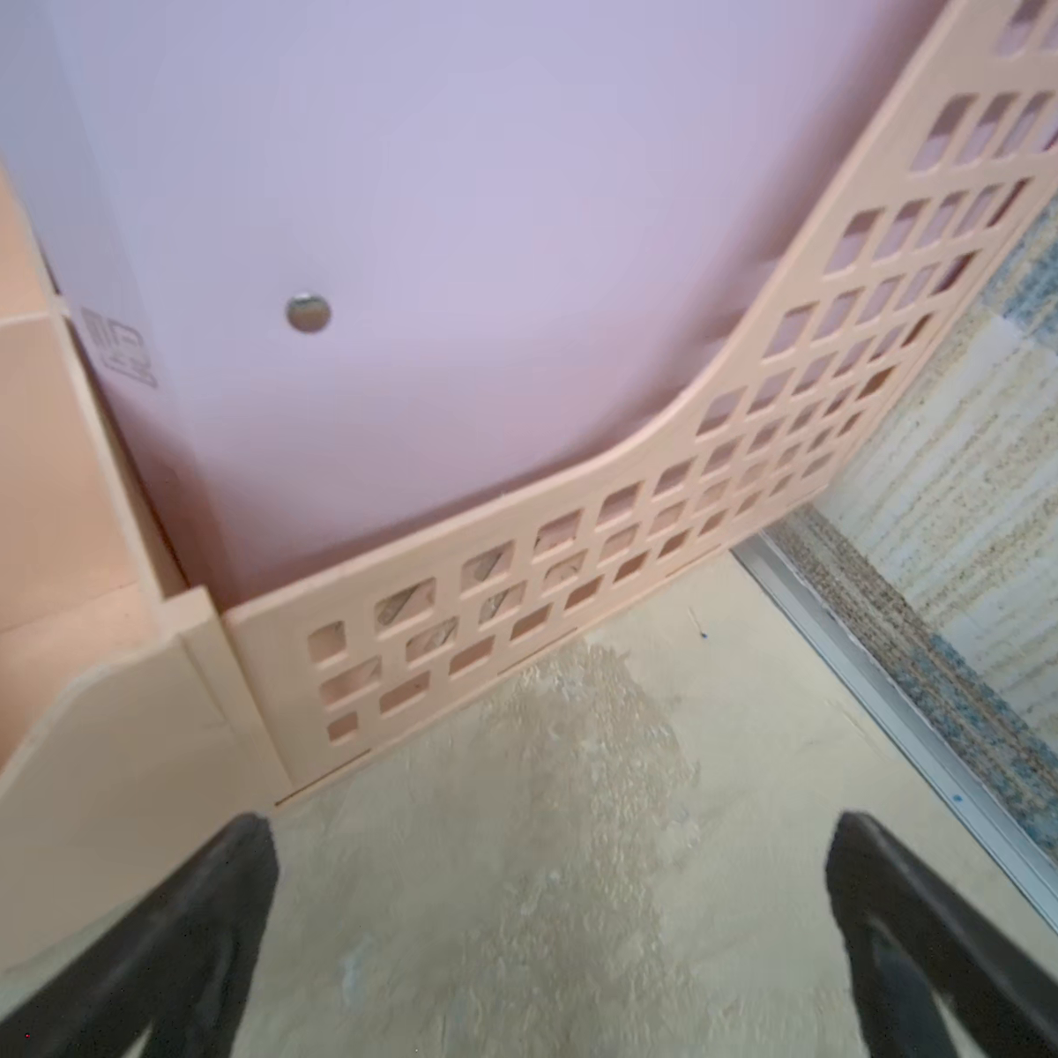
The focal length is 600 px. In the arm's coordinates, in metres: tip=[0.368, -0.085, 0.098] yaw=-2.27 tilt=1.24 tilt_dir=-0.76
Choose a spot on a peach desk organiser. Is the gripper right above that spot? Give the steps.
Peach desk organiser: at (58, 718)
Where the gripper would land: (490, 968)
Gap right in the image ≈ -0.076 m
Gap up in the image ≈ 0.012 m
Image right, in the arm's axes = (cos(yaw), sin(yaw)) = (cos(-2.27), sin(-2.27)) = (-0.644, -0.765)
Image up, in the arm's axes = (-sin(yaw), cos(yaw)) = (0.765, -0.644)
Move = gap right · image right + gap up · image up = -0.076 · (-0.644, -0.765) + 0.012 · (0.765, -0.644) = (0.058, 0.050) m
New position = tip + move = (0.368, -0.085) + (0.058, 0.050) = (0.426, -0.035) m
Length of the move = √(0.058² + 0.050²) = 0.077 m
Lined up (within 0.02 m)? 0.077 ≥ 0.02, so no
